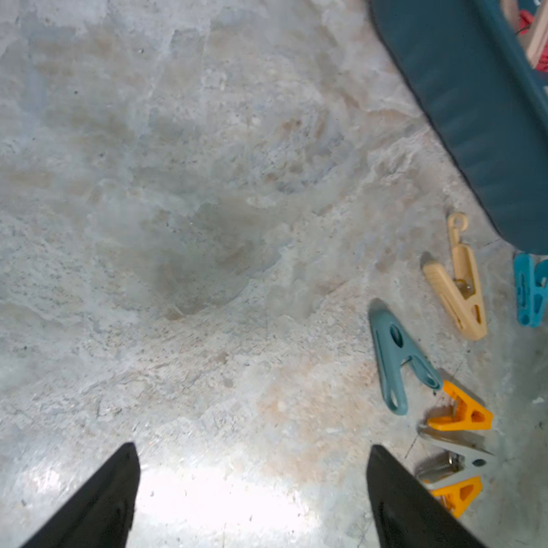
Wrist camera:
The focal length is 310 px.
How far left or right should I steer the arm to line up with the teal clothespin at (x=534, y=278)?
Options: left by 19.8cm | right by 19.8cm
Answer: right by 19.8cm
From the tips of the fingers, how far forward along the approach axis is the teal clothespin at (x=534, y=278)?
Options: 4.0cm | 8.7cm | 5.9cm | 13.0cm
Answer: 13.0cm
